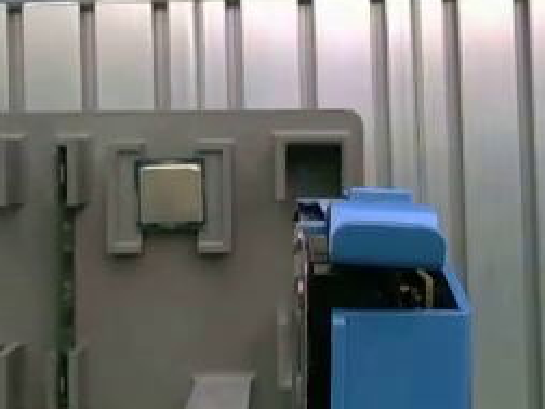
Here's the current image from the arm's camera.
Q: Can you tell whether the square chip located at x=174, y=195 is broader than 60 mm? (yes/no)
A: No
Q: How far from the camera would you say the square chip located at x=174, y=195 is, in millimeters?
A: Approx. 443 mm
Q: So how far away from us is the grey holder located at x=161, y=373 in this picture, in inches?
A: Approx. 17.9 in
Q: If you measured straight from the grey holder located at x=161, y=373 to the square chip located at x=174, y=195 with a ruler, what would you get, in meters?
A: Approx. 0.096 m
